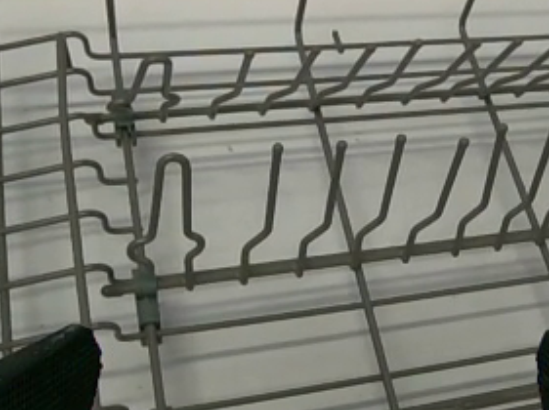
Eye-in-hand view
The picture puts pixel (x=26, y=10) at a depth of 50.6 cm.
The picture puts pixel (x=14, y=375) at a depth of 11.7 cm.
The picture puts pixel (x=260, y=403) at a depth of 38.3 cm.
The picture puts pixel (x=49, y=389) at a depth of 12.8 cm.
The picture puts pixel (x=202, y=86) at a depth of 46.2 cm.
